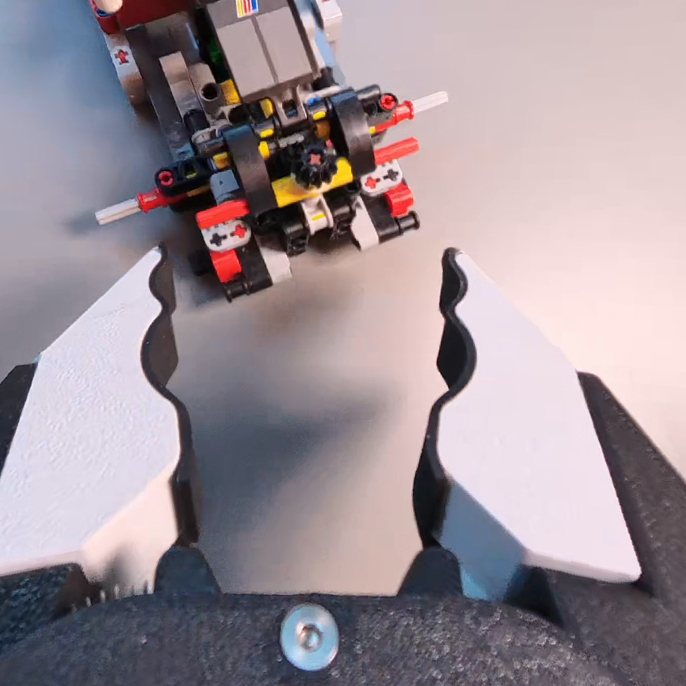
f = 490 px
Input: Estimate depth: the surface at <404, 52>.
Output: 0.197m.
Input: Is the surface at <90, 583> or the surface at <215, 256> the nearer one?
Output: The surface at <90, 583>.
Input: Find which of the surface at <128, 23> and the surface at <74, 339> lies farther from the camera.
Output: The surface at <128, 23>.
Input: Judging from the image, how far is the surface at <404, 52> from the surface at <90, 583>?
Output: 0.212m.
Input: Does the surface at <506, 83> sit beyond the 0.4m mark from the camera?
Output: No.
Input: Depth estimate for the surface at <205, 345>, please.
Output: 0.176m.
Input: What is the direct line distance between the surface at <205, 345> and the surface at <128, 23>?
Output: 0.113m.
